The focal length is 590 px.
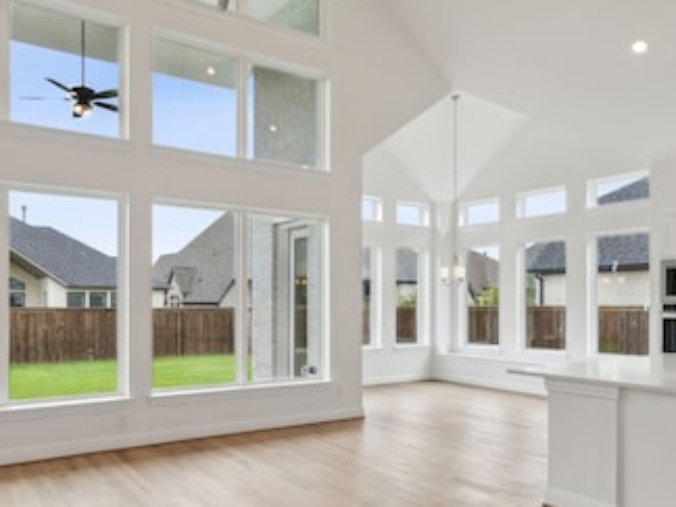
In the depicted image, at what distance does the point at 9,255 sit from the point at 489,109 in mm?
7036

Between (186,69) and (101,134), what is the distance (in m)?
1.29

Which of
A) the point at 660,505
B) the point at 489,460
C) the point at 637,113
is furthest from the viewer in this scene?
the point at 637,113

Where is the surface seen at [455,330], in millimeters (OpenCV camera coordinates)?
(2063, 1391, 10449)

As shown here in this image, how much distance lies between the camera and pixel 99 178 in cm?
546

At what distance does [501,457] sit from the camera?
17.0 ft

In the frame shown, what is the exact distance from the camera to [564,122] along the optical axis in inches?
314

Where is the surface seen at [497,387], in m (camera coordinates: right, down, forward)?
(2.50, 2.12, 9.27)

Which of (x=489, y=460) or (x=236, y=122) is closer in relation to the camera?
(x=489, y=460)

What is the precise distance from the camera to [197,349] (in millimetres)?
6088

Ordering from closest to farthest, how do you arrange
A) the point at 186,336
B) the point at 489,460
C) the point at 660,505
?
the point at 660,505, the point at 489,460, the point at 186,336

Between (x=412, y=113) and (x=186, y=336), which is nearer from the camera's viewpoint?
(x=186, y=336)

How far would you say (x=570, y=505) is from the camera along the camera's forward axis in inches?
149

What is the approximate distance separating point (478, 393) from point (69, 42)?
699 cm

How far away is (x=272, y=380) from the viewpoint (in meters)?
6.63

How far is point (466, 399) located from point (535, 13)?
4910mm

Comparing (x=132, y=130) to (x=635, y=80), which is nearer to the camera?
(x=132, y=130)

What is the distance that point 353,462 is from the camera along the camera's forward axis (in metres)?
4.98

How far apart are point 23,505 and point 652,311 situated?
6.68 meters

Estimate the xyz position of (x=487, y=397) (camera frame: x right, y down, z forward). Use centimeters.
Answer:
(214, 210, 850)

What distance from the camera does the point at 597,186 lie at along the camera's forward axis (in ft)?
28.5

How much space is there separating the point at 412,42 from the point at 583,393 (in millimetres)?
5384

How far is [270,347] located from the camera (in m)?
6.80
